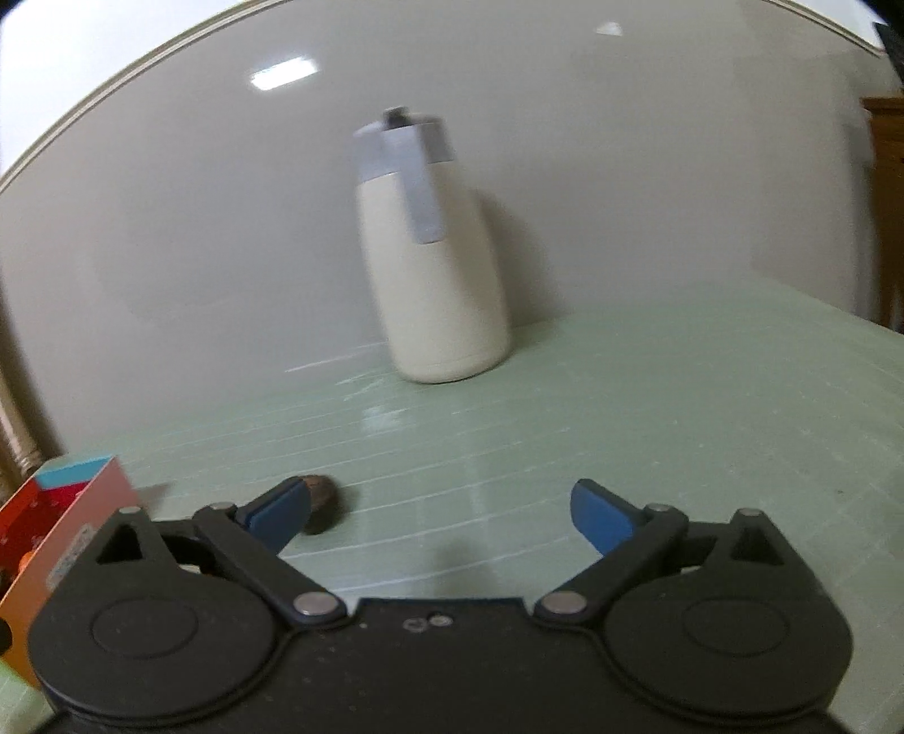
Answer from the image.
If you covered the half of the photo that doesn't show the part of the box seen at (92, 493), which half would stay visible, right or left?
left
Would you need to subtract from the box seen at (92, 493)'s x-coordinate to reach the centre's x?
no
